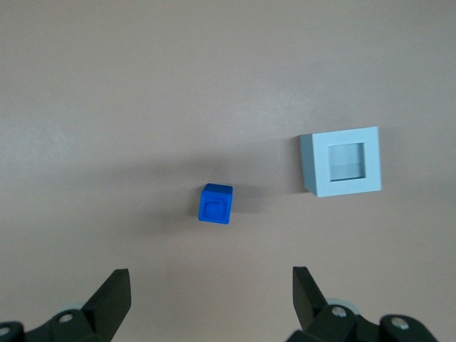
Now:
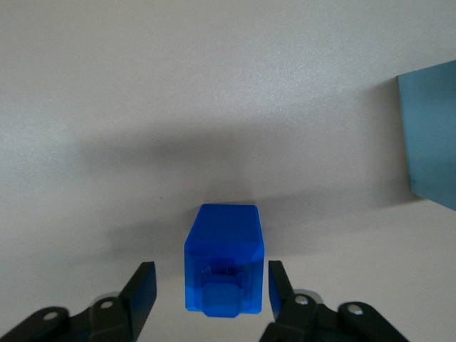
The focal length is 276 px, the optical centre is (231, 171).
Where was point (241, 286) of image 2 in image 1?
[222, 206]
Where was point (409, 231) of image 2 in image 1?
[304, 206]
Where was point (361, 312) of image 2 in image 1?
on the gripper
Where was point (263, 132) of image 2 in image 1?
[239, 152]
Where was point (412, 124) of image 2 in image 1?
[303, 155]
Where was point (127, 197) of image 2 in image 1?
[173, 175]
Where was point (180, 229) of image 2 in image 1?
[196, 193]
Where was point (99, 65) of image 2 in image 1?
[169, 114]
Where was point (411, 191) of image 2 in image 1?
[305, 187]
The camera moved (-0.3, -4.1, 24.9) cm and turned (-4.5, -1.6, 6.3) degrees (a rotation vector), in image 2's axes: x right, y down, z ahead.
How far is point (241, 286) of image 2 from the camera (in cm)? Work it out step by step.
Same point in image 1: (222, 206)
Lens distortion: small
Without the rotation = (222, 206) rotated by (4.5, 1.6, -6.3) degrees = (232, 185)
Shift in y = 185 - 286 = -101 px
Pixels from centre = 185 - 171 = 14 px
Depth = (focal length × move down - pixels from centre × move ahead) / shift = (276 × (-4.1) - 14 × 24.9) / (-101) = (-1131.6 - 348.6) / (-101) = -1480.2 / (-101) = 14.7 cm
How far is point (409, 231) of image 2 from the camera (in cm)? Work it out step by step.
Same point in image 1: (304, 206)
Lens distortion: small
Without the rotation = (304, 206) rotated by (4.5, 1.6, -6.3) degrees = (314, 176)
Shift in x = 314 - 409 = -95 px
Pixels from centre = 314 - 231 = 83 px
Depth = (focal length × move right - pixels from centre × move ahead) / shift = (276 × (-0.3) - 83 × 24.9) / (-95) = (-82.8 - 2066.7) / (-95) = -2149.5 / (-95) = 22.6 cm
